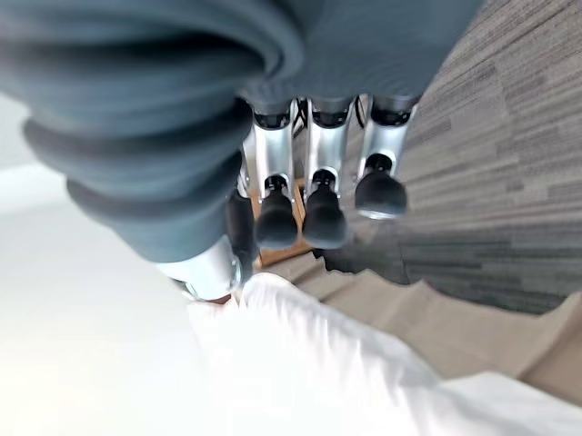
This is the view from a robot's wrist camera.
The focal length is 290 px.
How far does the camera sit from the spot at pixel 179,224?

7.4 centimetres.

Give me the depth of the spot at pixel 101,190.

6.5 centimetres.

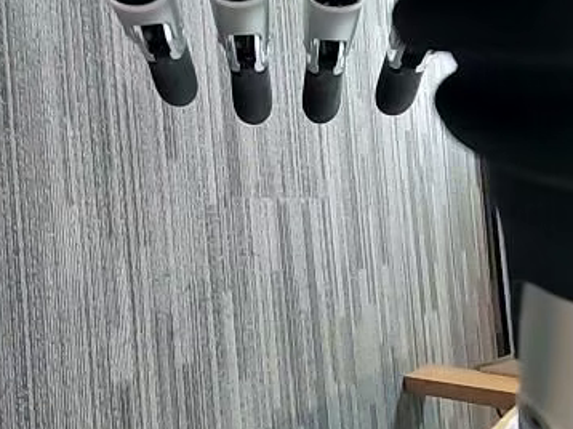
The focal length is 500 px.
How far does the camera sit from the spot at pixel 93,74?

58.5 centimetres.

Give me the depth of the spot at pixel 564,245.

6.5 centimetres.

